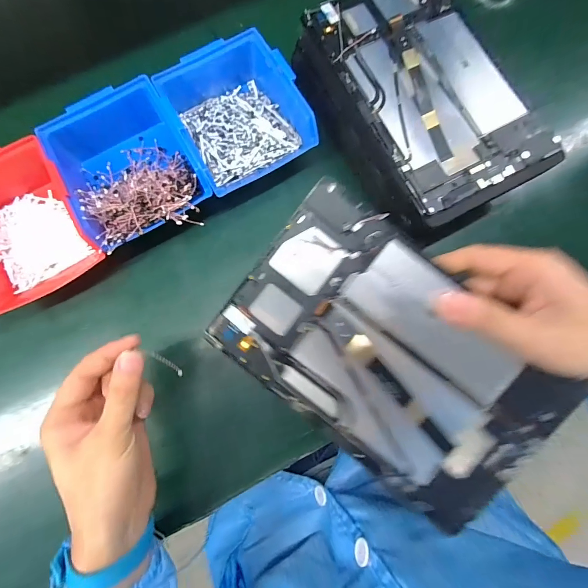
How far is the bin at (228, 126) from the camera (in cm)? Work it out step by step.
Edges: (204, 46), (274, 171)
Real span ≈ 15.0 cm
Span in the image = √((274 − 204)² + (171 − 46)²) = 143 px
Focal length ≈ 330 px
Distance = focal length × real span ÷ span in the image = 330 × 15.0 ÷ 143 = 34.6 cm
